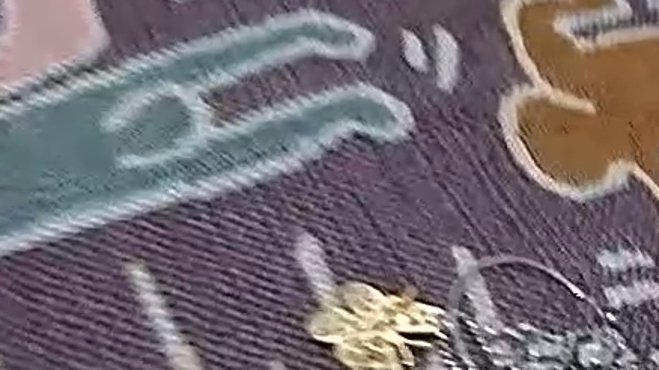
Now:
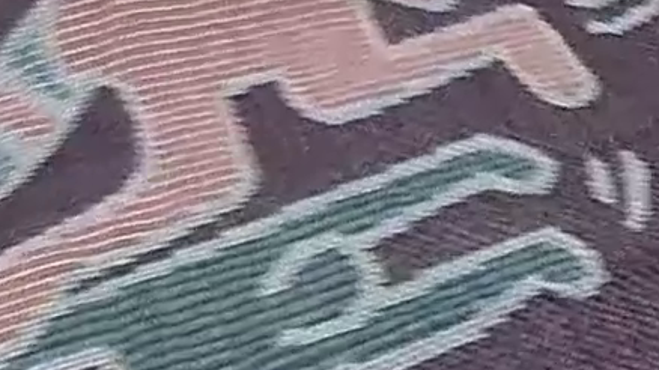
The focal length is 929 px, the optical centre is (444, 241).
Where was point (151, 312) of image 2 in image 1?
[4, 144]
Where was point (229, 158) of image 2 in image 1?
[82, 24]
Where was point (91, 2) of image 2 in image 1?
out of view
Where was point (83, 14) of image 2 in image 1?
out of view
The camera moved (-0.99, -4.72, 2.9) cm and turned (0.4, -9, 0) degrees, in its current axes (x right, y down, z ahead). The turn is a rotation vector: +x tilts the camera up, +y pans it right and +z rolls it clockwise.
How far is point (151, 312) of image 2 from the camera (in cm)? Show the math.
Match in image 1: (4, 144)
Lens distortion: too large to triangulate
Estimated depth ≈ 24.5 cm
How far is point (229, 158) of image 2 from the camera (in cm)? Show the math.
Match in image 1: (82, 24)
Lens distortion: too large to triangulate
Estimated depth ≈ 28.6 cm
